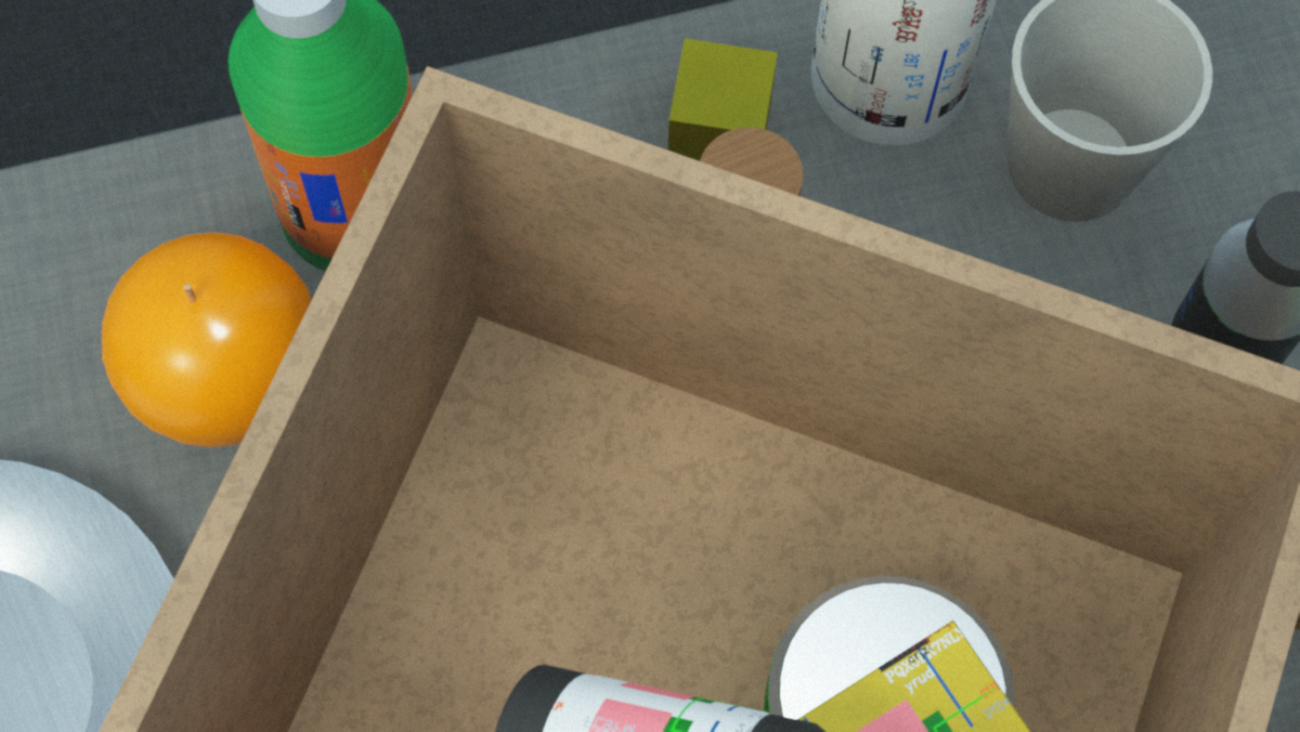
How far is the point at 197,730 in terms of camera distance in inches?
25.10

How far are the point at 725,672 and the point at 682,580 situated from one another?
0.04 m

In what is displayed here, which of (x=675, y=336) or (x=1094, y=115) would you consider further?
(x=1094, y=115)

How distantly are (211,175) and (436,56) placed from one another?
102.4cm

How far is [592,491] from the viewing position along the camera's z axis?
30.87 inches

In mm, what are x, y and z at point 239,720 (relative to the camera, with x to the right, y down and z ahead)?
(-133, 114, 680)

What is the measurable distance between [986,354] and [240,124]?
335mm

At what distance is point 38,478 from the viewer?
2.533ft

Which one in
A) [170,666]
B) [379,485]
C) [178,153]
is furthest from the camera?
[178,153]

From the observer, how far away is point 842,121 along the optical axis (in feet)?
2.76

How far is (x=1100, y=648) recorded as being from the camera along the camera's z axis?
0.76 m

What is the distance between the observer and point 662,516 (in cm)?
78.1

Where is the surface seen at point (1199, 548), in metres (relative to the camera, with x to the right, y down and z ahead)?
(0.195, 0.065, 0.748)

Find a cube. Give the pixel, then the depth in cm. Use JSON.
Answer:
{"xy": [719, 94], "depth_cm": 81.0}

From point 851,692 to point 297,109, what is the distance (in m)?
0.27

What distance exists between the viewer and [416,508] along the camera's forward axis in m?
0.78

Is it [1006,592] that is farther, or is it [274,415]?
[1006,592]

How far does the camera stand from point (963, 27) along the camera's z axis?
769 mm
